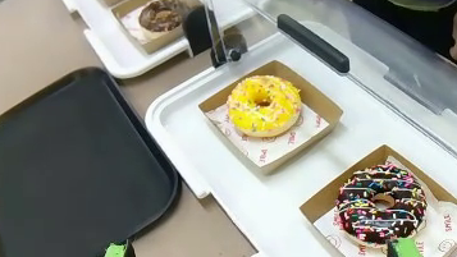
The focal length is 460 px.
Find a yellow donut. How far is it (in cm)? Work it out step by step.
Position in the image: (263, 102)
Opposite edges: (228, 106), (301, 106)
Size in pixels = 301 - 228 = 73 px
Actual size ≈ 9.1 cm
Distance from the camera = focal length * actual size / size in pixels = 460 * 9.1 / 73 = 57.3 cm
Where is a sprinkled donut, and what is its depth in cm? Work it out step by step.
Position in the image: (385, 184)
Opposite edges: (338, 216), (423, 194)
Size in pixels = sqrt((423 - 338)^2 + (216 - 194)^2) = 88 px
Actual size ≈ 9.1 cm
Distance from the camera = focal length * actual size / size in pixels = 460 * 9.1 / 88 = 47.6 cm
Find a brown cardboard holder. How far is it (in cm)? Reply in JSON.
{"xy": [314, 99], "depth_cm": 59.3}
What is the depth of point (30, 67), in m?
0.753
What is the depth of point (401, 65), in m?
0.396
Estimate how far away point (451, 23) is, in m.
0.816
